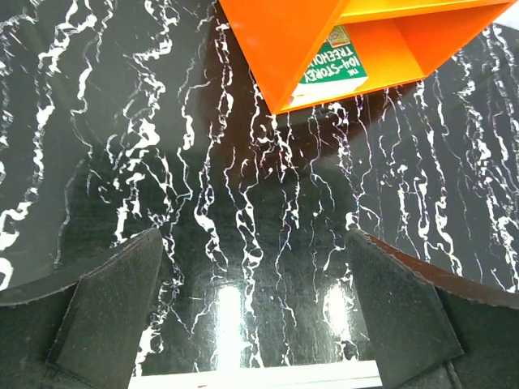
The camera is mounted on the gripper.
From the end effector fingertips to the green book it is 397 mm.
